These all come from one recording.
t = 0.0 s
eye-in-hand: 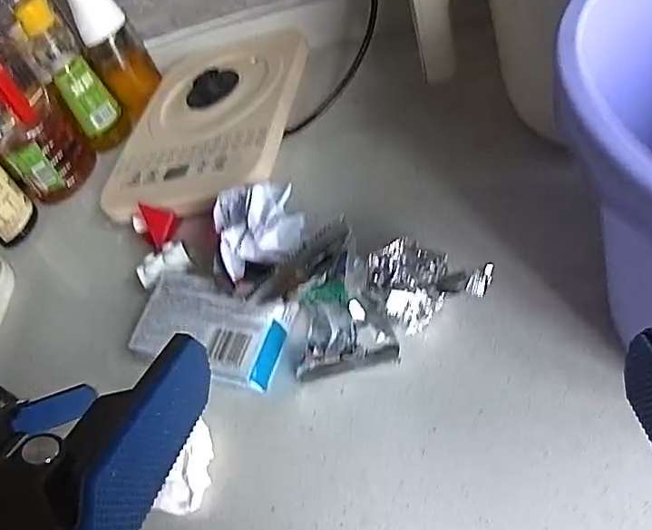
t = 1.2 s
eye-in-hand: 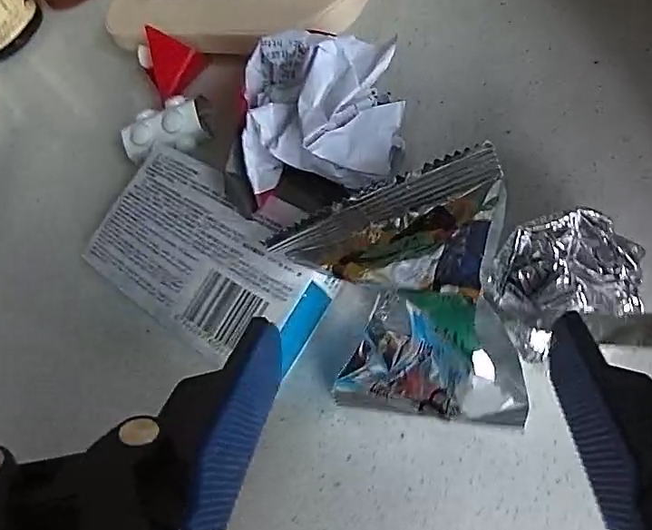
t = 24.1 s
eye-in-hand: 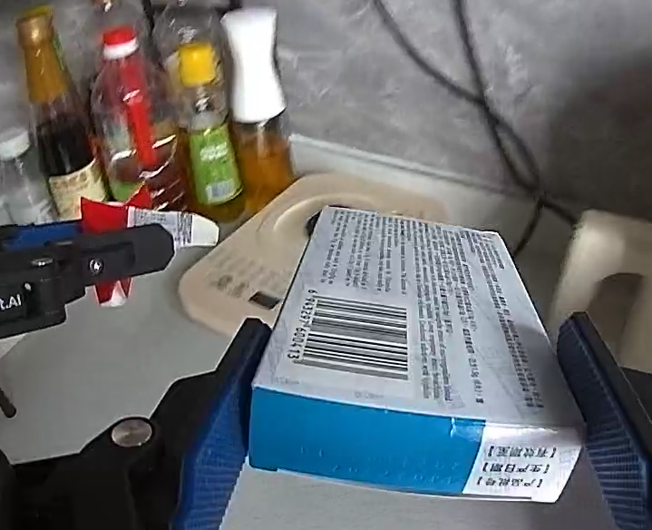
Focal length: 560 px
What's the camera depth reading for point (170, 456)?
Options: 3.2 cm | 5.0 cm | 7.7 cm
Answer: 7.7 cm
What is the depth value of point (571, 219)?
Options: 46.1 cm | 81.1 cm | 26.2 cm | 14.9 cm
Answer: 46.1 cm
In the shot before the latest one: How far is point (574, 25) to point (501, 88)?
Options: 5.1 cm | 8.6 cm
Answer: 5.1 cm
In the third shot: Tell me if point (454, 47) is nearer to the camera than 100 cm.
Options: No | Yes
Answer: Yes
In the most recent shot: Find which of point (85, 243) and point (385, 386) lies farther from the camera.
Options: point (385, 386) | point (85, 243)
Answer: point (85, 243)
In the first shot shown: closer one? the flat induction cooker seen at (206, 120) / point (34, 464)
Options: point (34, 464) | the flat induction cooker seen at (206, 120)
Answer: point (34, 464)
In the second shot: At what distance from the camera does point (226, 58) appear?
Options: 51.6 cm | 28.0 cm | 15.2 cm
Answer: 28.0 cm
